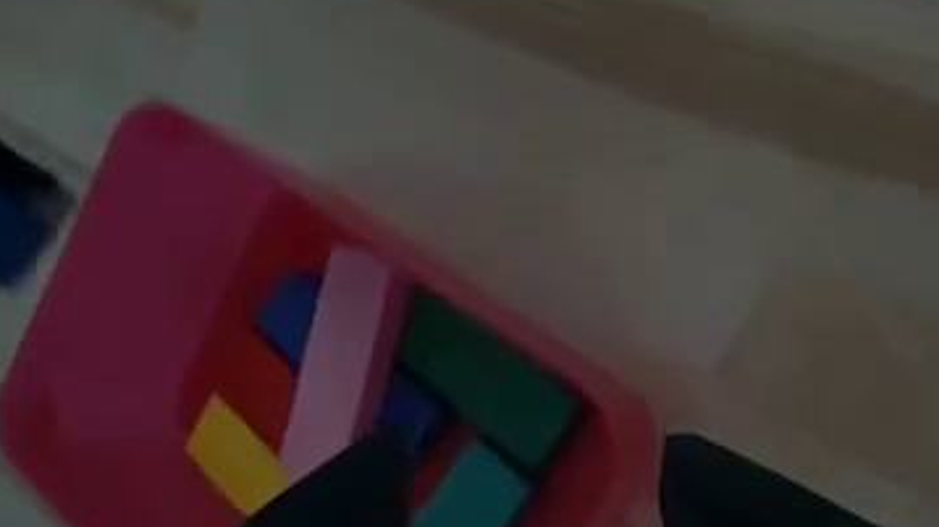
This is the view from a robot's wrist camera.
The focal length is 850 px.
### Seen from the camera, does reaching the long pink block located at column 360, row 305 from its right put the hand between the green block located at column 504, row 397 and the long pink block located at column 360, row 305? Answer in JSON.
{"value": "yes"}

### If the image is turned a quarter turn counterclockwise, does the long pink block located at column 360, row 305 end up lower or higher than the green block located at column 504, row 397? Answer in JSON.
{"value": "lower"}

